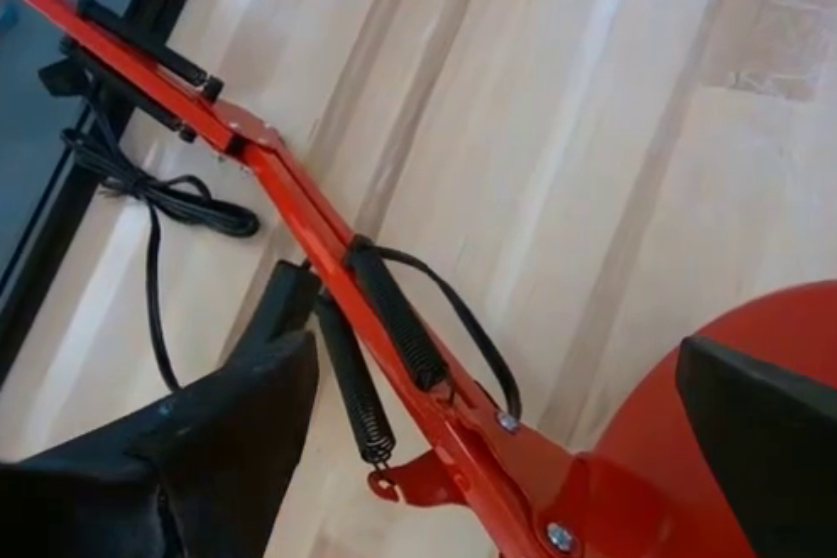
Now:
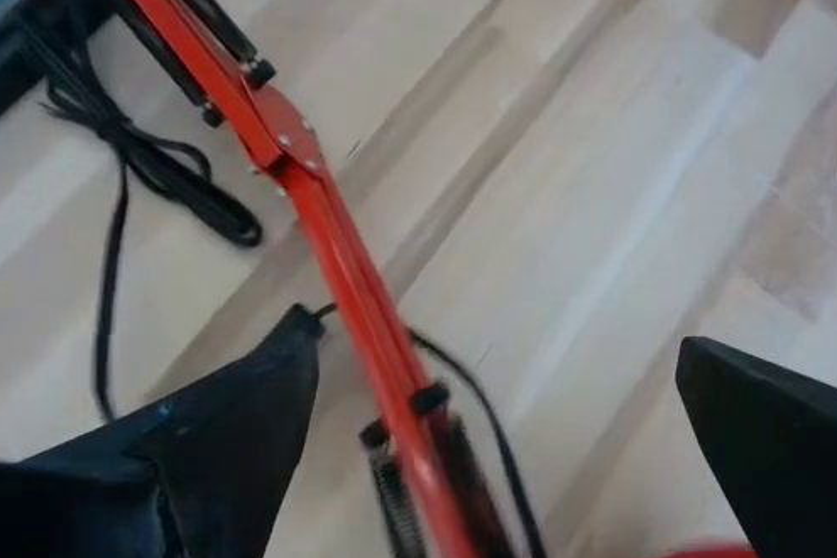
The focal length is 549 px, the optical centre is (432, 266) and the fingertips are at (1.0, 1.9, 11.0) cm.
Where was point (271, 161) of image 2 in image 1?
[227, 144]
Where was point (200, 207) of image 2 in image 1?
[210, 219]
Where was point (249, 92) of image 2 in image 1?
[205, 103]
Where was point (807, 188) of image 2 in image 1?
out of view
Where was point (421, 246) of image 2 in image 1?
[384, 182]
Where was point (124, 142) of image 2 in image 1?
[150, 193]
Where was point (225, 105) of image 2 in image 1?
[193, 121]
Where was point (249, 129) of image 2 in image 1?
[209, 128]
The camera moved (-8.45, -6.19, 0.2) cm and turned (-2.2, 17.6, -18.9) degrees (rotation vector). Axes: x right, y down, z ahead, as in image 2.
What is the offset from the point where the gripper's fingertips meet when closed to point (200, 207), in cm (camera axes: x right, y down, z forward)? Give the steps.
Match in image 1: (210, 219)
Lens distortion: small
Corrected for the turn = (210, 219) rotated by (2.2, -17.6, 18.9) degrees = (18, 72)
Parallax in x = 18 - 200 = -182 px
Pixels from centre = 18 - 432 = -414 px
Depth = (focal length * move right - pixels from centre * move ahead) / parallax = (549 * (-8.45) - (-414) * 0.2) / (-182) = (-4639.05 - (-82.8)) / (-182) = -4556.25 / (-182) = 25.0 cm
Right of the camera = (x - centre x) * depth / focal length = (200 - 432) * 25.0 / 549 = -10.6 cm
Down from the camera = (y - centre y) * depth / focal length = (207 - 266) * 25.0 / 549 = -2.7 cm
From the fingertips = (right, down, depth) - fingertips = (-10.6, -2.7, 25.0) - (1.0, 1.9, 11.0) = (-11.6, -4.6, 14.0) cm
Between the fingers? no
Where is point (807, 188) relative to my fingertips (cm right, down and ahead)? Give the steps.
Match in image 1: out of view, so can't triangulate
Depth: about 27.3 cm
Right of the camera: about 18.9 cm
Down from the camera: about -3.9 cm
From the fingertips = (right, down, depth) - fingertips = (18.9, -3.9, 27.3) - (1.0, 1.9, 11.0) = (17.9, -5.8, 16.3) cm
Between the fingers? no
